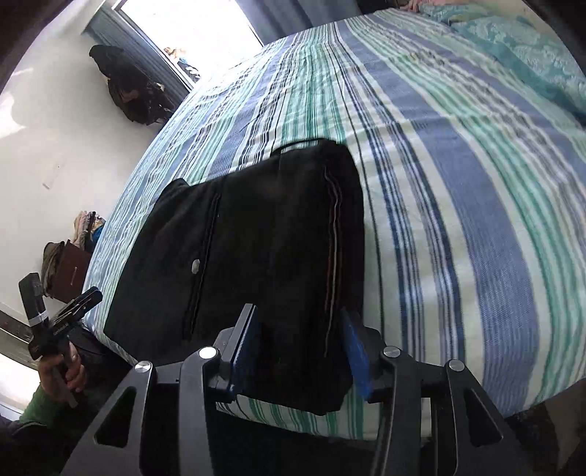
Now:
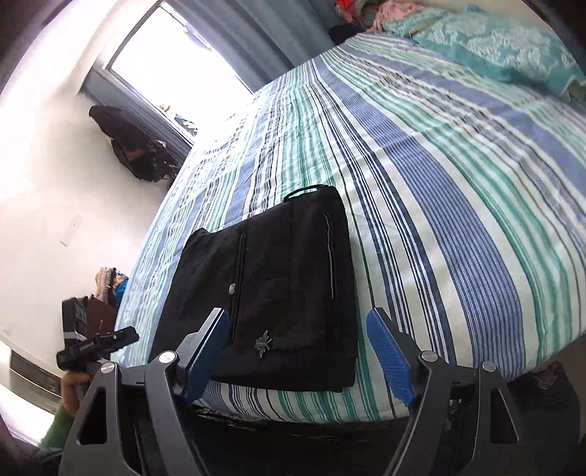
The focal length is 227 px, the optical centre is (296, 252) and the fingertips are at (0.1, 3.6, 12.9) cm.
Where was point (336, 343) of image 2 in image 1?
[323, 360]
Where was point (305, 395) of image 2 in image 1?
[281, 408]
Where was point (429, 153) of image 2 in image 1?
[465, 142]
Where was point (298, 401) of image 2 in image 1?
[272, 410]
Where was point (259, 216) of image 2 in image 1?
[242, 171]
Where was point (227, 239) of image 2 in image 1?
[202, 195]
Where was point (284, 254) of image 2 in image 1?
[264, 224]
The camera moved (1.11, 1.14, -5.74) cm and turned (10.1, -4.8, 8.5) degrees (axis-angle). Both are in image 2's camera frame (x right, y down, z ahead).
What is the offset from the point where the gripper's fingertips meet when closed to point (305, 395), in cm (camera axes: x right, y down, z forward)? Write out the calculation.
In image 1: (281, 408)
Lens distortion: large, but it mostly cancels out here
Without the rotation = (281, 408) rotated by (-10.1, 4.8, -8.5) degrees = (329, 475)
Shift in y = 475 − 395 = 80 px
Pixels from centre = 475 − 252 = 223 px
Depth = (focal length × move down − pixels from centre × move ahead) / shift = (227 × 1.14 − 223 × (-5.74)) / 80 = (258.78 − (-1280.02)) / 80 = 1538.8 / 80 = 19.2 cm
Right of the camera ≈ 0.9 cm
Down from the camera ≈ 14.1 cm
Offset = (right, down, depth) − fingertips = (0.9, 14.1, 19.2) − (0.1, 3.6, 12.9) = (0.8, 10.5, 6.3) cm
Between the fingers? no
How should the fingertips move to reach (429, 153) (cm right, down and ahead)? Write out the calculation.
In image 1: (465, 142)
Lens distortion: too large to triangulate
Depth by eye ≈ 24.2 cm
Right of the camera ≈ 17.7 cm
Down from the camera ≈ -13.1 cm
Offset = (right, down, depth) − fingertips = (17.7, -13.1, 24.2) − (0.1, 3.6, 12.9) = (17.6, -16.7, 11.3) cm
Between the fingers? no
